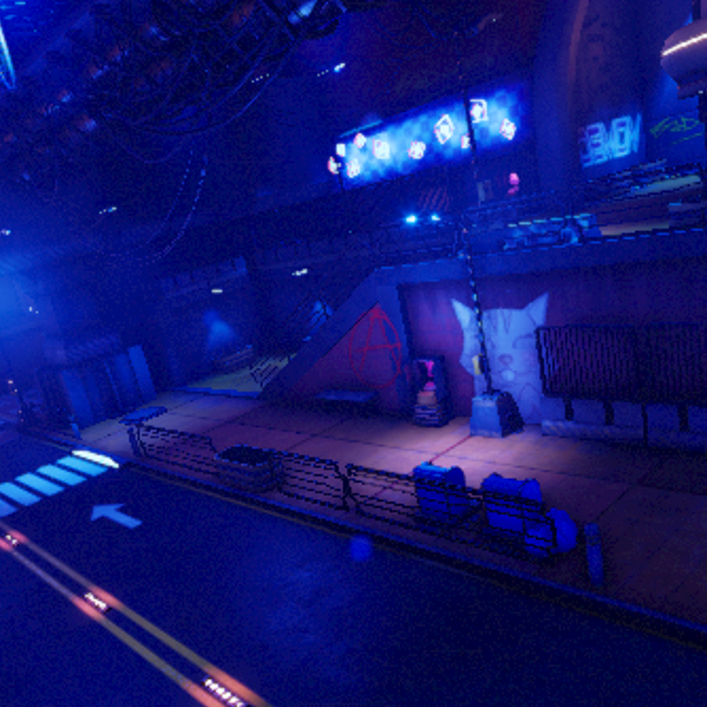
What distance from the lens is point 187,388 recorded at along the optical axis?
104 ft

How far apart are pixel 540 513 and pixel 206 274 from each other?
2511 centimetres

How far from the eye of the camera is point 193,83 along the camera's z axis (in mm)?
17423

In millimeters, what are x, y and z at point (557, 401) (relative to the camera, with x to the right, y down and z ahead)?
(4966, 1266, 17521)

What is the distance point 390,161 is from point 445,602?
2768cm

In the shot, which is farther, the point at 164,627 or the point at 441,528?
the point at 441,528

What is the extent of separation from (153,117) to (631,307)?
13538mm

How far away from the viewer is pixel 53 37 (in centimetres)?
1658

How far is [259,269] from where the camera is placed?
116 ft

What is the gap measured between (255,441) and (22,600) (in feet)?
30.1

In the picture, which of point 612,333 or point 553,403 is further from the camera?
point 553,403

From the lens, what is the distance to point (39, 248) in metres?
27.5

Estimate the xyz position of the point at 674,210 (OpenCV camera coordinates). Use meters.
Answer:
(6.55, -2.88, 15.35)

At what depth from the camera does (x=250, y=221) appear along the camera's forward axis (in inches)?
1377

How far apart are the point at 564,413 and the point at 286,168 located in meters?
23.9

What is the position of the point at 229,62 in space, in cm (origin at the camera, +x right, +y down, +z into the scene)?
(-298, -670, 1624)

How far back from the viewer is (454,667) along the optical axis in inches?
402

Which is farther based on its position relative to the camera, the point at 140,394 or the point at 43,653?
the point at 140,394

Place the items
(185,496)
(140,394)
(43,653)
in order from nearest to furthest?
(43,653)
(185,496)
(140,394)

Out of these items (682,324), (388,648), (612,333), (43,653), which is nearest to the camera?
(388,648)

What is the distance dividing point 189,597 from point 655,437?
1092 cm

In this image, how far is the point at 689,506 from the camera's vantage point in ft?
43.6

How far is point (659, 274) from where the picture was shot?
1564 centimetres
